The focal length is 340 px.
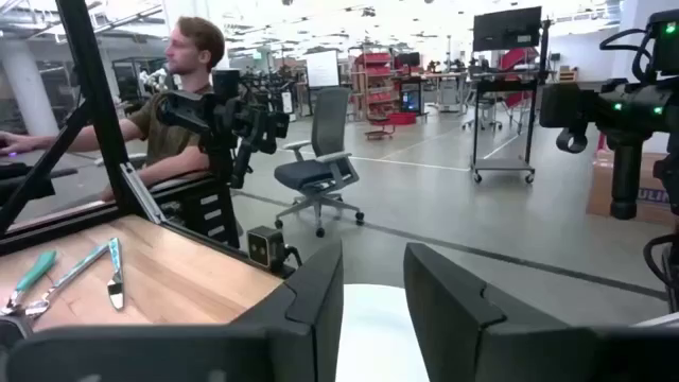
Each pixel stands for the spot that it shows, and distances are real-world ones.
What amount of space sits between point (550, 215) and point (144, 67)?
14.308 feet

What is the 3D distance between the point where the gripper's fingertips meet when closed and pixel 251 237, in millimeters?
369

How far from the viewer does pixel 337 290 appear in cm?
8.5

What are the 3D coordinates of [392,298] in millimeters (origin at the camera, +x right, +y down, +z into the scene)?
(50, 105, 344)

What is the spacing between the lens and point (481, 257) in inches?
70.83

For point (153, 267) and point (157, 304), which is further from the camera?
point (153, 267)

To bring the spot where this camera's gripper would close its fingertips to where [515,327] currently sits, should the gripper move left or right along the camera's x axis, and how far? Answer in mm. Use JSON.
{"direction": "right", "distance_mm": 18}

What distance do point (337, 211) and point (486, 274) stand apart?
3.617 ft

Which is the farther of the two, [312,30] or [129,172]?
[312,30]

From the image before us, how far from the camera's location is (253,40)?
4129mm

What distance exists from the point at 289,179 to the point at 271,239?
5.345ft

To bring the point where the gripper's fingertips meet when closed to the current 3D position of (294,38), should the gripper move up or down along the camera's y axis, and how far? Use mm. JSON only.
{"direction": "up", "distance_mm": 1927}

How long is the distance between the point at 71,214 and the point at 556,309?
1.64 m

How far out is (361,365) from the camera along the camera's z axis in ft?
0.99

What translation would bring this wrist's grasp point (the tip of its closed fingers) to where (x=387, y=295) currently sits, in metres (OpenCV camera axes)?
(0.036, 0.084, 0.239)

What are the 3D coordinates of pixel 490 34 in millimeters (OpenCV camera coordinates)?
(1080, -1163, 2486)

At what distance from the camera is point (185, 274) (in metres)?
0.46

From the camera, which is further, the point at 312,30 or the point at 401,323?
the point at 312,30

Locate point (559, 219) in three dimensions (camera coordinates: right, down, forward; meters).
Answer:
(1.360, 0.158, 2.136)

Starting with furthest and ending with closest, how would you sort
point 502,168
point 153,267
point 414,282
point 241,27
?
point 241,27 > point 502,168 > point 153,267 > point 414,282

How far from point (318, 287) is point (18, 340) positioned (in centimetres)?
45.2

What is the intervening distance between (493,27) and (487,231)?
4.958 feet

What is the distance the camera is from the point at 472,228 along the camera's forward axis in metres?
2.08

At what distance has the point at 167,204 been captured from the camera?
72.2cm

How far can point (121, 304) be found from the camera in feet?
1.31

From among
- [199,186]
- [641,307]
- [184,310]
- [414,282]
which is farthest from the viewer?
[641,307]

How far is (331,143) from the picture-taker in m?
2.18
